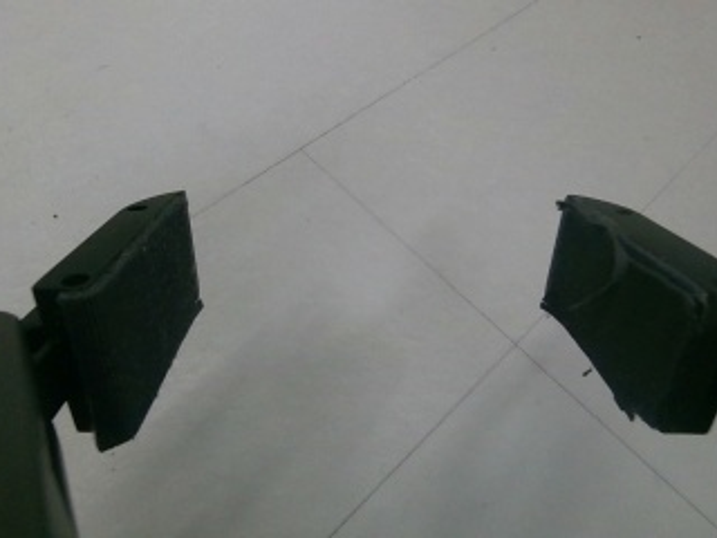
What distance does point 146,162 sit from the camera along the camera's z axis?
157mm

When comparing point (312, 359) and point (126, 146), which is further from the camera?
point (126, 146)

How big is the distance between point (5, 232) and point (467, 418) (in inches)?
5.61

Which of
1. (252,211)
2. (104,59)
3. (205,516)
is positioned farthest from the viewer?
(104,59)

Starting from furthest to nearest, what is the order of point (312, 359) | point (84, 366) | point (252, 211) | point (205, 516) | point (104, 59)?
1. point (104, 59)
2. point (252, 211)
3. point (312, 359)
4. point (205, 516)
5. point (84, 366)

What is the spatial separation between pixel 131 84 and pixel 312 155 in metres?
0.075

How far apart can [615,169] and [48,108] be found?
199 mm

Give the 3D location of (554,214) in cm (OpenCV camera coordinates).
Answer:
(6.3, -1.8, 15.9)

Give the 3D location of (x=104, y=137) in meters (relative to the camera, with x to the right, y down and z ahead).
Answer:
(-0.086, -0.045, 0.161)

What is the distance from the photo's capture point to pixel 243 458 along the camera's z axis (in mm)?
115

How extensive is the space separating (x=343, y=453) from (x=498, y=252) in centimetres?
7.5

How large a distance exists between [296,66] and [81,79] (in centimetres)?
8.0

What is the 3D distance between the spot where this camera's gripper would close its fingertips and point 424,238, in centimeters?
4.7

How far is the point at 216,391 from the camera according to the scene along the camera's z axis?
4.81 inches

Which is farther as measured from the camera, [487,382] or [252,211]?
[252,211]

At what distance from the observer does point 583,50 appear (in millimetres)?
201

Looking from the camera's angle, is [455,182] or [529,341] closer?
[529,341]

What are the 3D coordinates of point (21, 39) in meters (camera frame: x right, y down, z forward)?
(-0.132, -0.090, 0.184)

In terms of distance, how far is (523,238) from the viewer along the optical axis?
153 millimetres

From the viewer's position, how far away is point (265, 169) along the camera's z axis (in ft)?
0.523

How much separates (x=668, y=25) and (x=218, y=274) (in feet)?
0.713

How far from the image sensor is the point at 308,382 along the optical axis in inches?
4.94

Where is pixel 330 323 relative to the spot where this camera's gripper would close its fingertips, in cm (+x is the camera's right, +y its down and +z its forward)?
(-0.9, 2.0, 2.6)

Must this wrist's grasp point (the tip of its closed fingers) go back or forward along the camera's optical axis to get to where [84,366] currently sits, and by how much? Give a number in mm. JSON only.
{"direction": "back", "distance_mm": 38}

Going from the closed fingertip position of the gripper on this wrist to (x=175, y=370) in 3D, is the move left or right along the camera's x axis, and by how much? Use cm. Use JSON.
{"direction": "left", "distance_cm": 4.8}

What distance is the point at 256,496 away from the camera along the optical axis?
0.111 metres

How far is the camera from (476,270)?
0.480 feet
